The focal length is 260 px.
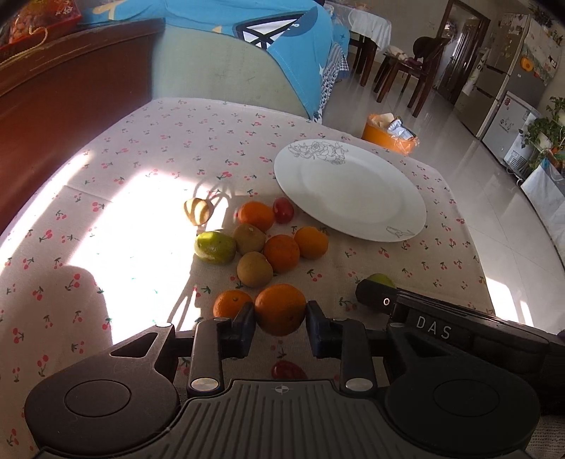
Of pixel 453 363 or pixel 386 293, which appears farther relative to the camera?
pixel 386 293

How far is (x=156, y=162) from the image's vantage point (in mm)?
286

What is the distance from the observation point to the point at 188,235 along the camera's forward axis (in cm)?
22.9

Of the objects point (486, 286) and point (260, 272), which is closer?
point (260, 272)

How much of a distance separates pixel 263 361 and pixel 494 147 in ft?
9.840

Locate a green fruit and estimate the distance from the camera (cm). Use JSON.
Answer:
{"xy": [214, 247], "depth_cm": 20.4}

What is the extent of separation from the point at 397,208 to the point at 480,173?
5.941ft

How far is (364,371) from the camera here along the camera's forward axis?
66mm

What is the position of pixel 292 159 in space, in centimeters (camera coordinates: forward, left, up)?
(32.6, -1.2, 11.0)

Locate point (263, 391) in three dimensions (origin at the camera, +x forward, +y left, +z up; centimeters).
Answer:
(5.9, 0.5, -3.6)

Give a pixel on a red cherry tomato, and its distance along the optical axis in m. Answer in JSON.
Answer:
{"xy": [283, 209], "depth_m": 0.257}

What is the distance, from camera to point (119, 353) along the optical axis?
0.071m

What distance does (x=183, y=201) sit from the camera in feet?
0.835

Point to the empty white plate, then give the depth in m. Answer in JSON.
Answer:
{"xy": [353, 191], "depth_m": 0.318}

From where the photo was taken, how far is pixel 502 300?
720 millimetres

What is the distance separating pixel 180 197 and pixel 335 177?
0.192 m

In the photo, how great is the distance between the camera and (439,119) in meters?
2.143

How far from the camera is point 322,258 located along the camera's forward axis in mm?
242

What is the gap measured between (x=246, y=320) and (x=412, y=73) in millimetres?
2350

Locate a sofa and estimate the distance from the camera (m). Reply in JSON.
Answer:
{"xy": [226, 71], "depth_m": 0.374}

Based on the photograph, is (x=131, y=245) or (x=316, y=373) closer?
(x=316, y=373)
